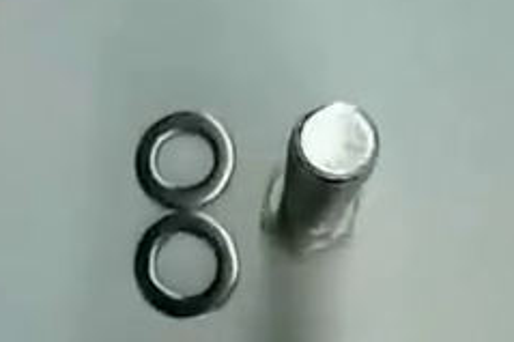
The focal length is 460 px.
> Wider than 8 cm? I mean the washer seen at (179, 222).
No
> Estimate the distance between the camera and the washer seen at (179, 222).
In this image, the depth of the washer seen at (179, 222) is roughly 15.7 cm.
